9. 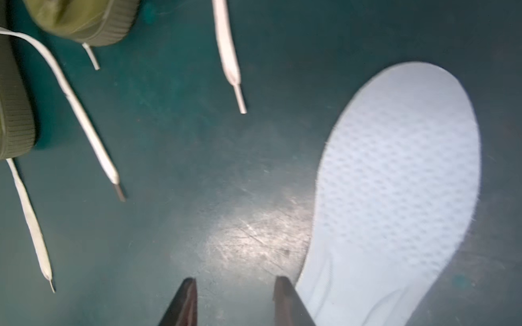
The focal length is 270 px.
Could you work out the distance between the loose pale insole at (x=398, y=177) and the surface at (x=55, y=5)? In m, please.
0.245 meters
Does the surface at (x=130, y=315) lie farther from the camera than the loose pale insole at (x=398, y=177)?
yes
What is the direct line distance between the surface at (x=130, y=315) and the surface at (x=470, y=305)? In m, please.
0.294 meters
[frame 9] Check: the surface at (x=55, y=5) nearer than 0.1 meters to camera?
no
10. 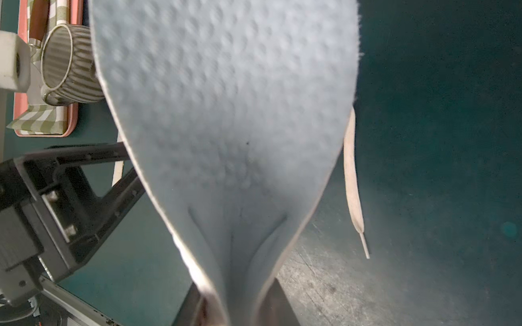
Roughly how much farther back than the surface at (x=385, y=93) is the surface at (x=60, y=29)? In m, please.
0.074 meters
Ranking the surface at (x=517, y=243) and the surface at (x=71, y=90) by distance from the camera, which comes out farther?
the surface at (x=71, y=90)
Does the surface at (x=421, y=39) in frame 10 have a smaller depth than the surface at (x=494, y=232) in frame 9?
no
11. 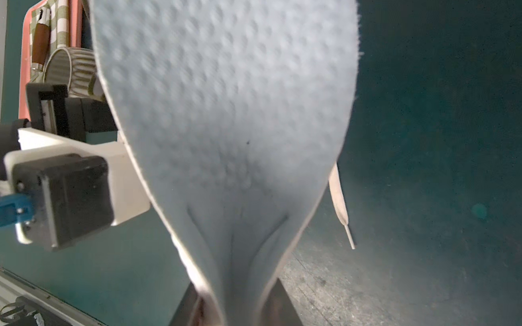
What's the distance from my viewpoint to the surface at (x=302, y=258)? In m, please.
0.287 meters
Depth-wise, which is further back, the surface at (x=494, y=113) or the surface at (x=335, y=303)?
the surface at (x=335, y=303)
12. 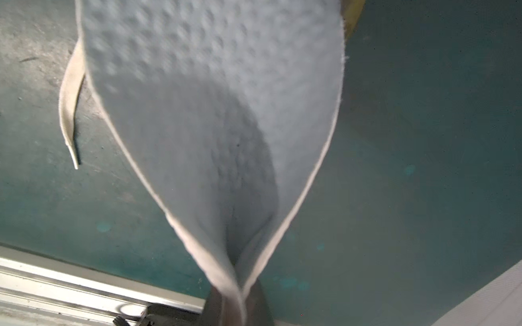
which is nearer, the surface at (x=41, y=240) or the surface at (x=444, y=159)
the surface at (x=41, y=240)
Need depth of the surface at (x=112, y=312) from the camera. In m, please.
0.275 meters
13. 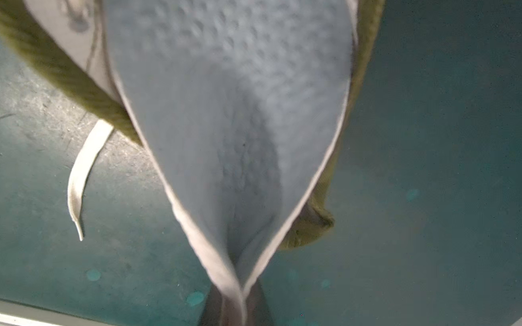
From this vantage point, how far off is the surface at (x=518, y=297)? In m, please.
0.328 meters
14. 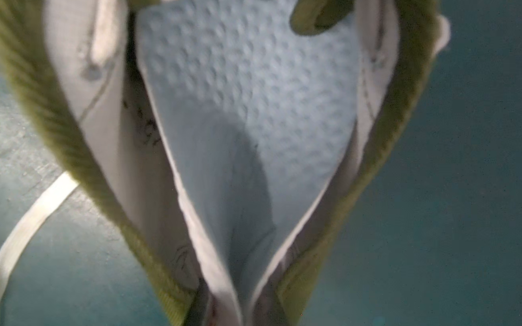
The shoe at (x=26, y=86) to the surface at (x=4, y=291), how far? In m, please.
0.166 meters
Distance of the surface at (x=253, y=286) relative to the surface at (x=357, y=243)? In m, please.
0.141 meters
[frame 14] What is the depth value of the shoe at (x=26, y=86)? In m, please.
0.043 meters
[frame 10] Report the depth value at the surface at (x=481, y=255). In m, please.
0.231 meters
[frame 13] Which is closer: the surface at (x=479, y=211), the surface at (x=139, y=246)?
the surface at (x=139, y=246)
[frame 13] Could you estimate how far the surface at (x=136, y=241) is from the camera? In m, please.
0.205 meters
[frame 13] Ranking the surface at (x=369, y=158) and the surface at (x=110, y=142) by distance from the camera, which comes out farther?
the surface at (x=369, y=158)
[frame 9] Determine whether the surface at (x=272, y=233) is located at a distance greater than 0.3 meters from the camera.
no
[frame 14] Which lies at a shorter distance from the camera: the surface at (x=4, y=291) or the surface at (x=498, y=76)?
the surface at (x=4, y=291)
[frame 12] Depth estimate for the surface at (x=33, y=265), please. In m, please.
0.225 meters
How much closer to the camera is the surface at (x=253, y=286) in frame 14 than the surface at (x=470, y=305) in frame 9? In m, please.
0.110 meters
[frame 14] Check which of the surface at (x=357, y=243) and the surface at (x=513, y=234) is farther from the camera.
the surface at (x=513, y=234)
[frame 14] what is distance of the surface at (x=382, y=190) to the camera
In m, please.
0.195 meters
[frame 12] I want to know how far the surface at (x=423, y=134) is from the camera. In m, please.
0.234 meters
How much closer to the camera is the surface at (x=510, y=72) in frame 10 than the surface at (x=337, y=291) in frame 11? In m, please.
0.049 meters
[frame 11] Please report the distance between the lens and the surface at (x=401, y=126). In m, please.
0.257 meters
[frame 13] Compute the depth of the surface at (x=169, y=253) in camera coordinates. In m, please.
0.216 meters
